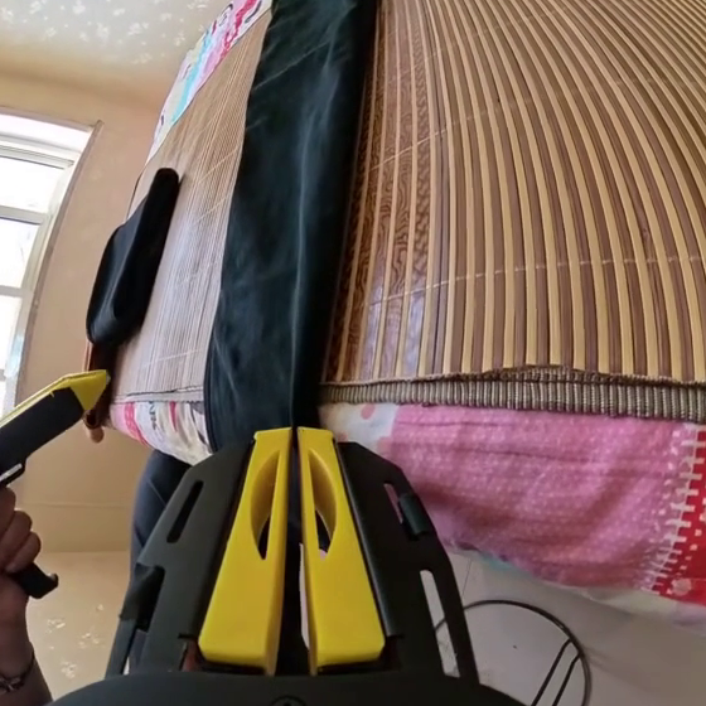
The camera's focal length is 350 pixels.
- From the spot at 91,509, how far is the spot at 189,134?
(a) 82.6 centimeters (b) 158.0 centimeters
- (b)
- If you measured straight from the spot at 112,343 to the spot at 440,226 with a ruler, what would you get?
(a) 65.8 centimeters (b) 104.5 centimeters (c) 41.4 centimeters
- (a)
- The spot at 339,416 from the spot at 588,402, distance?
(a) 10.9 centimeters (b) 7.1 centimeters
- (a)
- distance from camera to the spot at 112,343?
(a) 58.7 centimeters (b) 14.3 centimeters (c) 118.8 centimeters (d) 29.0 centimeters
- (a)
